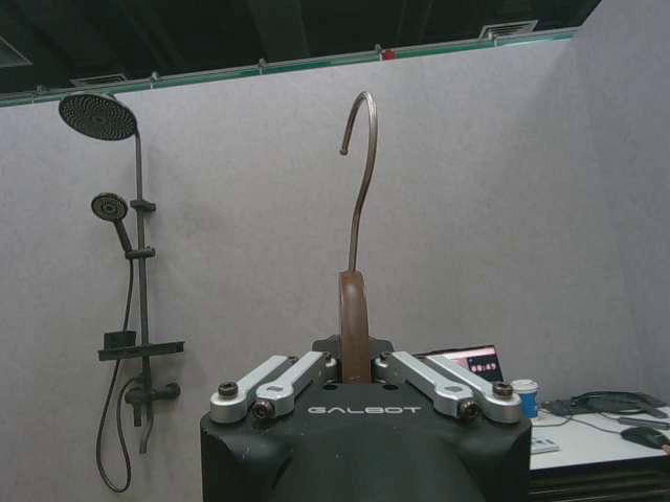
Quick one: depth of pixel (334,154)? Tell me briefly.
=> Approximately 1.57 meters.
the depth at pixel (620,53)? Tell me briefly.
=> Around 1.42 meters.
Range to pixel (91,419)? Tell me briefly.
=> 1.50 meters or so.
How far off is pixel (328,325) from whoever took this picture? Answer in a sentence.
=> I'd estimate 1.52 meters.
